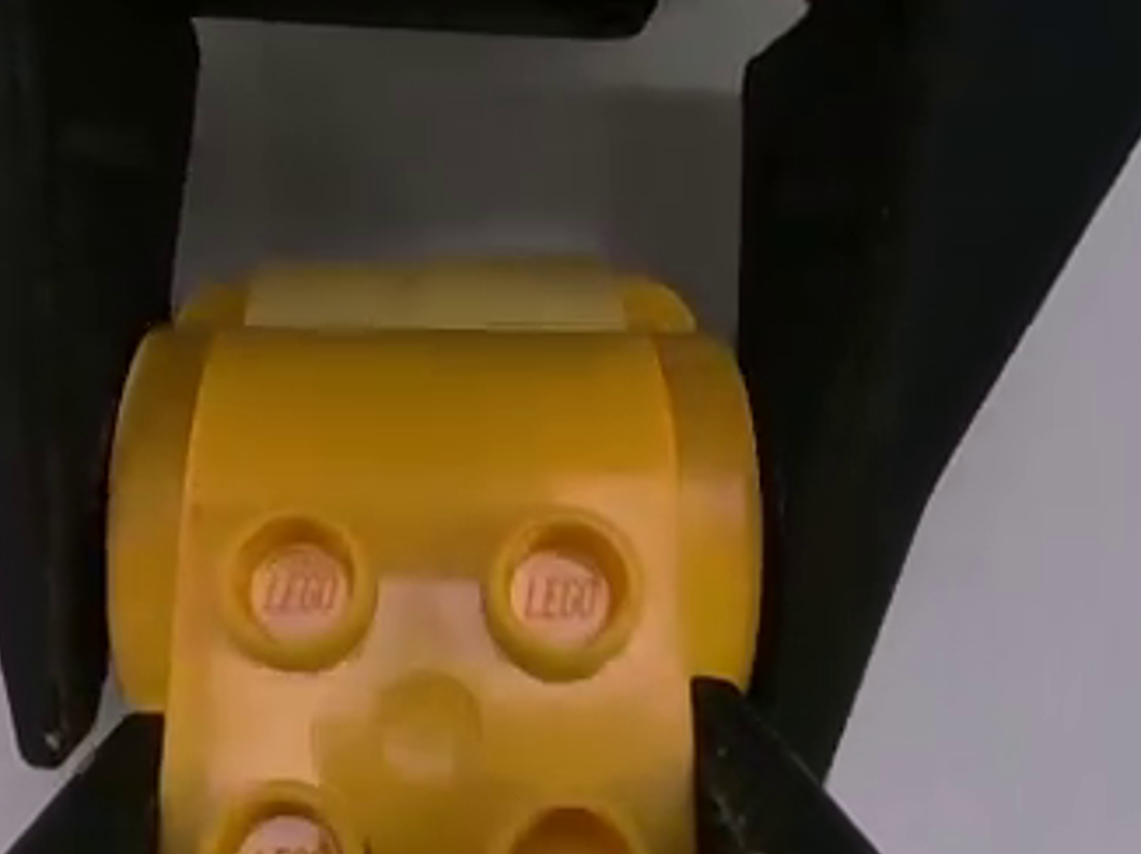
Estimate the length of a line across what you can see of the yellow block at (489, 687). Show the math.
True span ≈ 3.8 cm
Endpoints: (127, 687), (687, 687)
Span in pixels = 687 - 127 = 560 px
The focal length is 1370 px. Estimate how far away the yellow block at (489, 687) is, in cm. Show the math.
Depth = focal length · true span / span in pixels = 1370 · 3.8 / 560 = 9.3 cm
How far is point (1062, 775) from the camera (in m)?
0.132
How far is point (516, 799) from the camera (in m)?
0.080
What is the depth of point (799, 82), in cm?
12.9
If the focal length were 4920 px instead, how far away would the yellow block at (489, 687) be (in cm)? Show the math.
Depth = focal length · true span / span in pixels = 4920 · 3.8 / 560 = 33.4 cm
